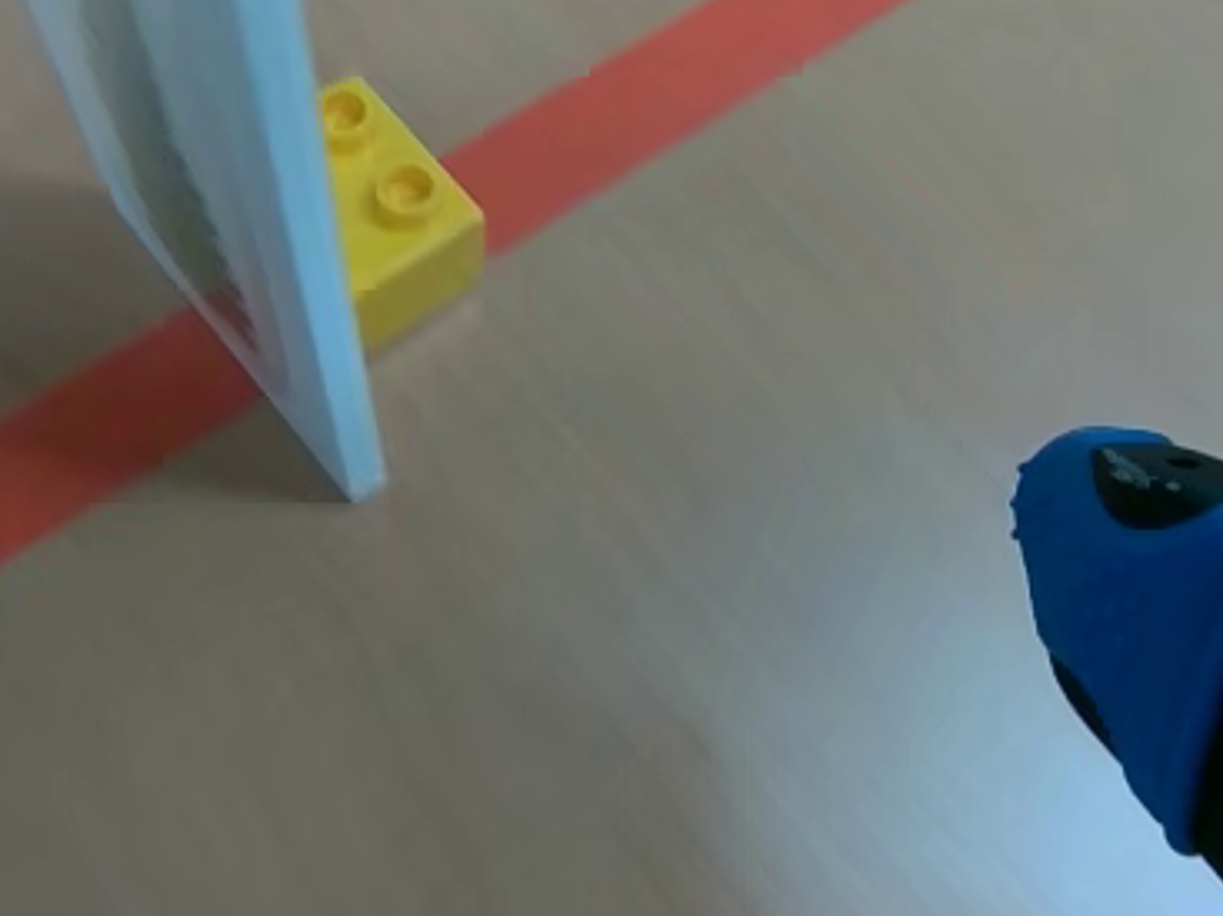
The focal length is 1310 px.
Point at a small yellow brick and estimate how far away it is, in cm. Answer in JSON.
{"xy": [408, 224], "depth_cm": 18.5}
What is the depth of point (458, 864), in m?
0.18
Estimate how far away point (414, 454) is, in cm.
20.2
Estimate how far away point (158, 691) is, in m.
0.19
